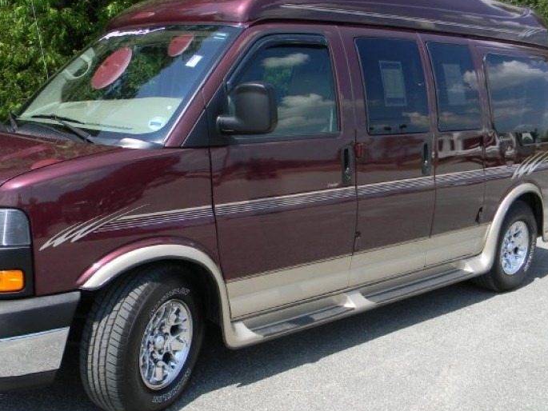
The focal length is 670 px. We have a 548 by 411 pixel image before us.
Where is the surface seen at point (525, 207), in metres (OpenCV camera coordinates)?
(2.35, 0.02, 6.45)

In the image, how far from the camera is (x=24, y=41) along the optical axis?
11006 millimetres

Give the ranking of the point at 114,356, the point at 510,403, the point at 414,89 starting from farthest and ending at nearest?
the point at 414,89, the point at 510,403, the point at 114,356

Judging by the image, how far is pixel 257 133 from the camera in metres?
3.72

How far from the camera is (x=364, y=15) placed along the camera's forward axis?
4683 millimetres

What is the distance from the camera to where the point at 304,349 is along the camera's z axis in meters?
4.74

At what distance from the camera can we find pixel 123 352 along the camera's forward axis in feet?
11.0

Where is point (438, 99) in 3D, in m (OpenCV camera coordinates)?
(1.25, -0.81, 5.24)

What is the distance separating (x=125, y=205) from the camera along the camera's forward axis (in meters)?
3.34

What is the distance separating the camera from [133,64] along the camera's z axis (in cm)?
417

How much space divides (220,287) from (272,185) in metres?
0.69

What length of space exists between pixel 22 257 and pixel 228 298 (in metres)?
1.29

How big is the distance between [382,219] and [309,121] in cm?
99

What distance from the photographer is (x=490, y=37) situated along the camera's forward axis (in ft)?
19.5

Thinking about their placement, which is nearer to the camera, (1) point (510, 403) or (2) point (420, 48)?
(1) point (510, 403)

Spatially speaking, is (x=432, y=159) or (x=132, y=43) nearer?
(x=132, y=43)

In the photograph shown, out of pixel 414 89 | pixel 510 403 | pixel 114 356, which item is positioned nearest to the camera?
pixel 114 356

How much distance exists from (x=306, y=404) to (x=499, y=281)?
9.90 ft

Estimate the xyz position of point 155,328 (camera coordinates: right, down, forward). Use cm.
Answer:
(-64, 67, 360)

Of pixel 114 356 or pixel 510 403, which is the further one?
pixel 510 403

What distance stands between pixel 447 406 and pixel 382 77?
2229mm

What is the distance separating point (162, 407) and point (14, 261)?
4.03 ft

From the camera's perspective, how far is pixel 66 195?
10.3 feet
